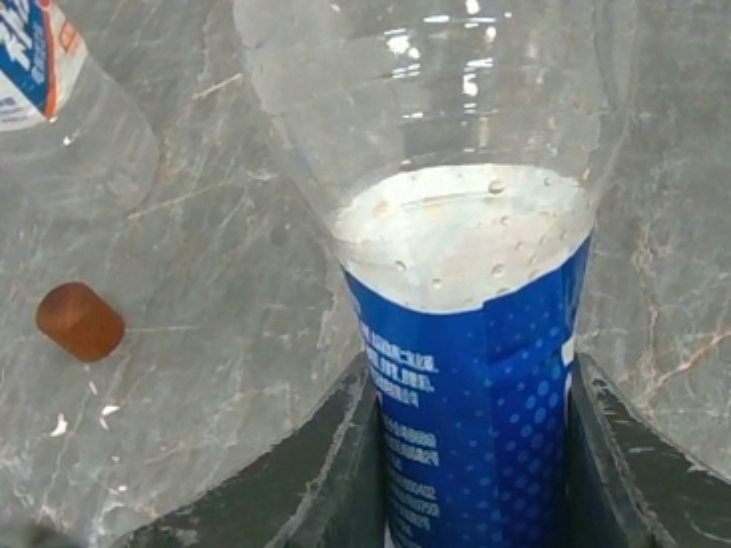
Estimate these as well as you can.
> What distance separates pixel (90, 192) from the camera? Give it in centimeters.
Depth: 47.8 centimeters.
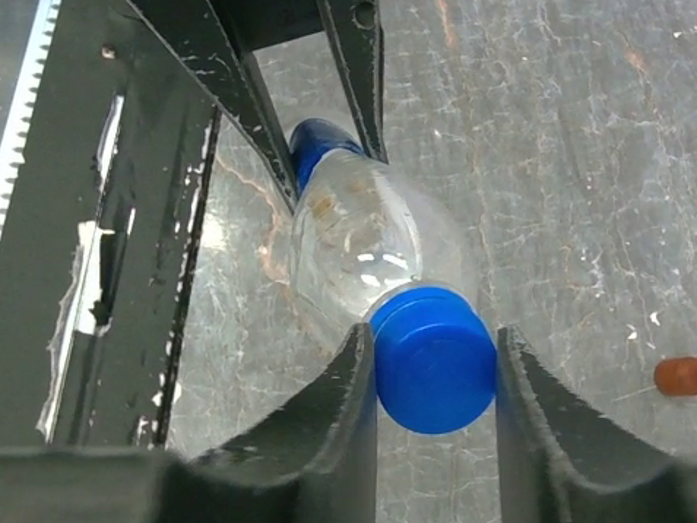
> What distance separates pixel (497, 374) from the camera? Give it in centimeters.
Depth: 12.4 centimeters.
